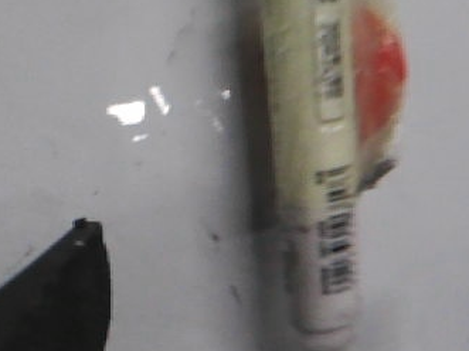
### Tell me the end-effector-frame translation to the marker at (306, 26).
right 0.1 in, up 1.4 in and forward 1.0 in

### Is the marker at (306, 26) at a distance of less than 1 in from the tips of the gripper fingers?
no

